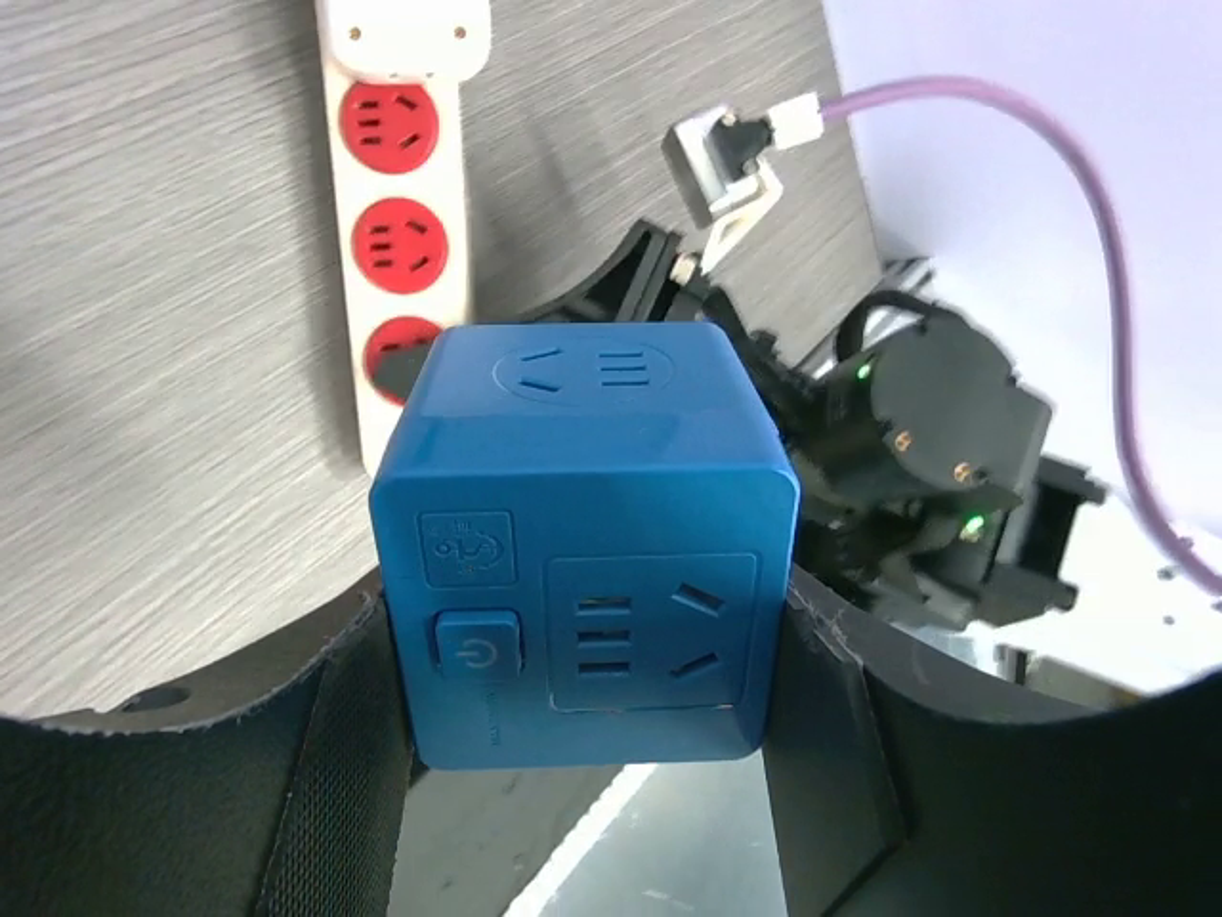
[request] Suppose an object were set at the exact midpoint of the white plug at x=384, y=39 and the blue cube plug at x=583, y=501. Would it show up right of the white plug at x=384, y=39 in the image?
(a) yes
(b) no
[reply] (a) yes
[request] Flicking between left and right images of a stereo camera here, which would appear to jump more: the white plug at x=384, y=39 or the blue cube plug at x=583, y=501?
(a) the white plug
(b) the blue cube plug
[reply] (b) the blue cube plug
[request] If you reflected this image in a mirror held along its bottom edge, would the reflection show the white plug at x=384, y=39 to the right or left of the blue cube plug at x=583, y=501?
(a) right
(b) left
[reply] (b) left
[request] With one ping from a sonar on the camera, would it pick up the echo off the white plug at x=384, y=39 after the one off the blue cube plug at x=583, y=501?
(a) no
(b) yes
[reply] (b) yes
